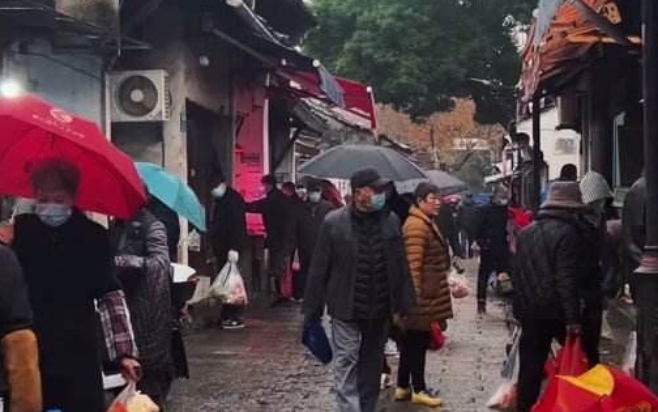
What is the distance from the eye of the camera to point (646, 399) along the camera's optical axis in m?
3.39

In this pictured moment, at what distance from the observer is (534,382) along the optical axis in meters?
6.97

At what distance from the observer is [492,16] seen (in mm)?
32056

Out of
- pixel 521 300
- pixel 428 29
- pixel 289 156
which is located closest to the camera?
pixel 521 300

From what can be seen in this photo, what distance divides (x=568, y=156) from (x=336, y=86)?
16.0 meters

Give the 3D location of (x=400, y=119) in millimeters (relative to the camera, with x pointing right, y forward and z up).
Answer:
(4424, 62407, 5357)

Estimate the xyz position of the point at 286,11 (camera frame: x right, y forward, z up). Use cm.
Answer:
(-89, 2099, 406)

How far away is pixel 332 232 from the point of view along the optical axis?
24.5 ft

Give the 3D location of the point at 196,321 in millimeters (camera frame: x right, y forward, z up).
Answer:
(-1745, 13239, -1513)

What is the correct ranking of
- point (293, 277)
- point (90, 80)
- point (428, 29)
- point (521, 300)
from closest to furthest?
point (521, 300), point (90, 80), point (293, 277), point (428, 29)

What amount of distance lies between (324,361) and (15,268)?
3887mm

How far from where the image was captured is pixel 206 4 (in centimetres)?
1346

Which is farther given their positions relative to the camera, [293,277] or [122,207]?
[293,277]

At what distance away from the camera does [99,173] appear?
17.1 feet

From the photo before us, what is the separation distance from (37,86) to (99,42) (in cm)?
80

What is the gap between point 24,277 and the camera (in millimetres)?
4310

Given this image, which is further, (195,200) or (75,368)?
(195,200)

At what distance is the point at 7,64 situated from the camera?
9.71m

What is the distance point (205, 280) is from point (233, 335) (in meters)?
2.58

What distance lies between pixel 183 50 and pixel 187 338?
13.2 feet

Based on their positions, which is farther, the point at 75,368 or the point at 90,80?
the point at 90,80

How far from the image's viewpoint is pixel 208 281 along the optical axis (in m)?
15.3

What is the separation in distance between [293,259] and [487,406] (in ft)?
27.5
